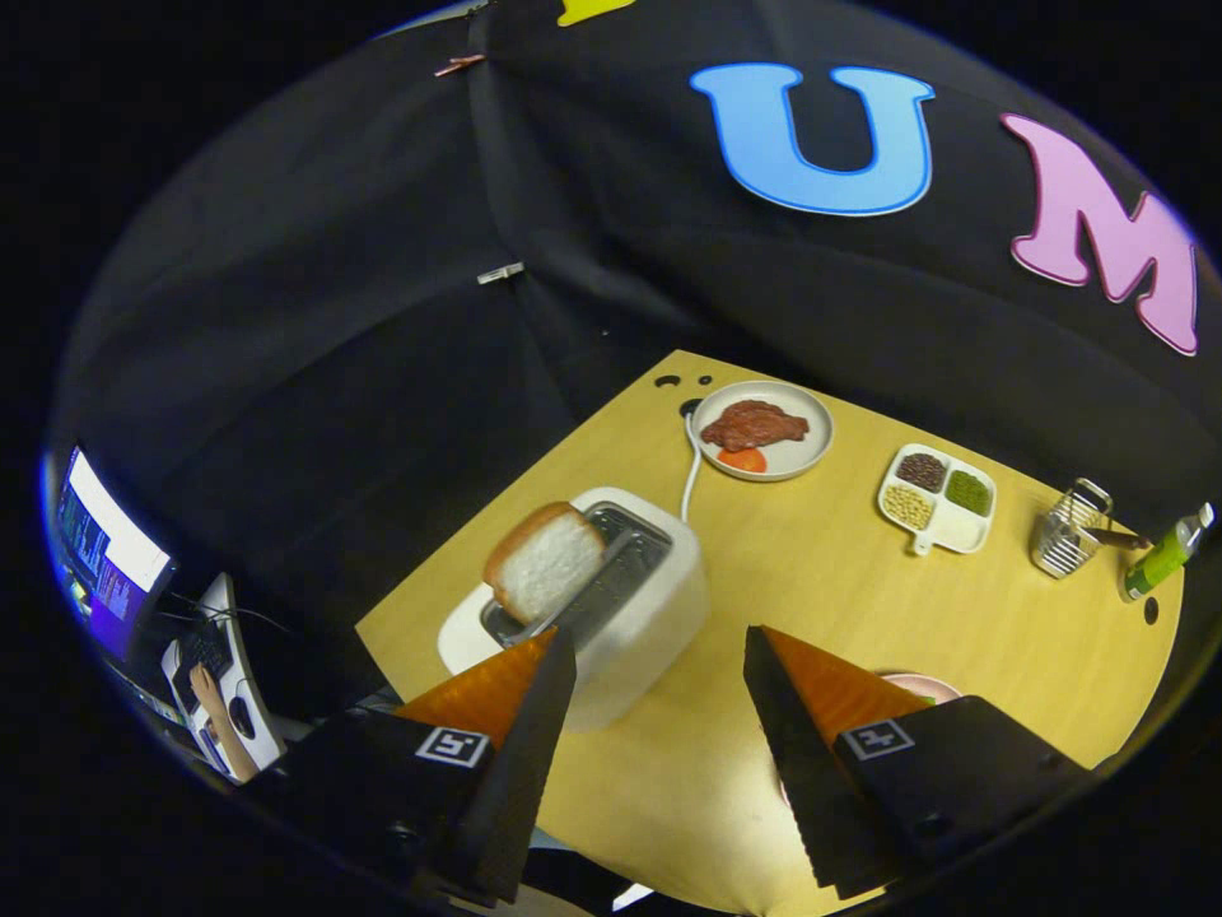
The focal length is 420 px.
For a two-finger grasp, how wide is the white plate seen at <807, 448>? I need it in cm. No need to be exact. 21 cm.
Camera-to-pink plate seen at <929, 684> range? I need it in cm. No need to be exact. 29 cm.
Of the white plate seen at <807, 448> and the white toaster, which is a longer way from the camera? The white plate.
